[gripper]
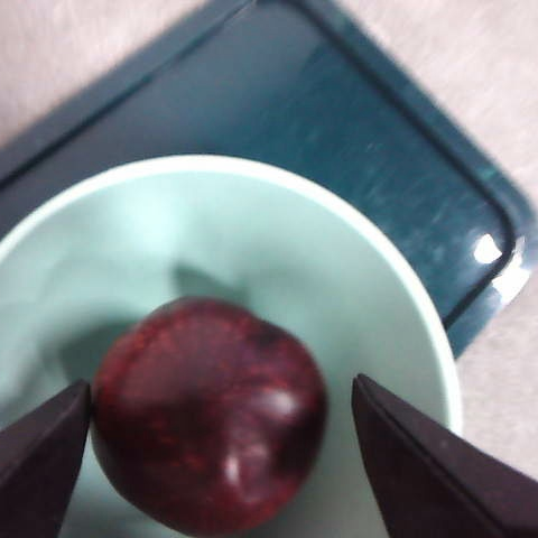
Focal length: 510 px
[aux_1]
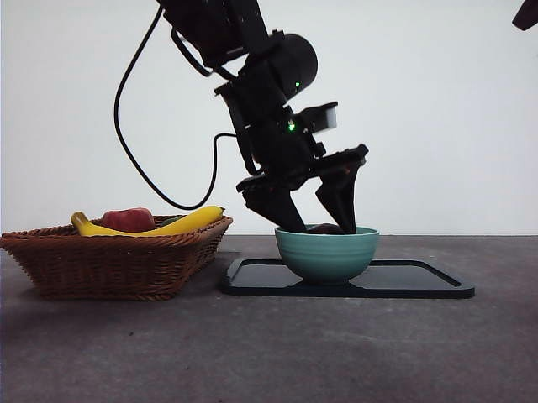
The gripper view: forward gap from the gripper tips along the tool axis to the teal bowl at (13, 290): 14 millimeters
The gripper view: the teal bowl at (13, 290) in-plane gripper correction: 54 millimeters to the left; 21 millimeters up
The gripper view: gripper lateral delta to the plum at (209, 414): 4 millimeters to the left
